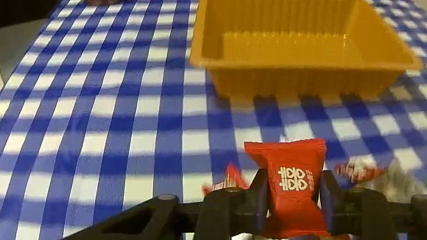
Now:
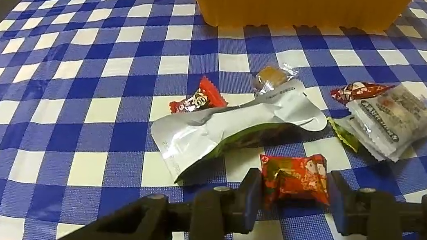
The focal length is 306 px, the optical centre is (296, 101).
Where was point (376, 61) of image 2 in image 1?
[372, 131]
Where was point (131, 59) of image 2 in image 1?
[154, 136]
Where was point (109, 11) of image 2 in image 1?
[122, 75]
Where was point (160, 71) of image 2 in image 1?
[184, 150]
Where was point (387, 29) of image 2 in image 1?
[381, 93]
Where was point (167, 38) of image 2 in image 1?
[184, 111]
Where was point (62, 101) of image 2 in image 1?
[96, 177]
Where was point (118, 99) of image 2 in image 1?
[151, 180]
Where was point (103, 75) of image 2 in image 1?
[130, 153]
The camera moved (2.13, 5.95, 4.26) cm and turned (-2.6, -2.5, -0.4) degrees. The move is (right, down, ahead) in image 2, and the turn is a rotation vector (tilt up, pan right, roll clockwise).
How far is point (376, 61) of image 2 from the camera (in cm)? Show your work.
Same point in image 1: (372, 131)
Lens distortion: small
Corrected for the turn = (372, 131) rotated by (2.6, 2.5, 0.4) degrees = (386, 118)
Parallax in y = 118 - 61 = 57 px
Pixels from centre = 118 - 101 = 17 px
Depth = (focal length · move down - pixels from centre · move ahead) / parallax = (306 · 5.95 - 17 · 4.26) / 57 = (1820.7 - 72.42) / 57 = 1748.28 / 57 = 30.7 cm
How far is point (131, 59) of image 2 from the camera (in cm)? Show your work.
Same point in image 1: (154, 136)
Lens distortion: too large to triangulate
Depth ≈ 25.6 cm
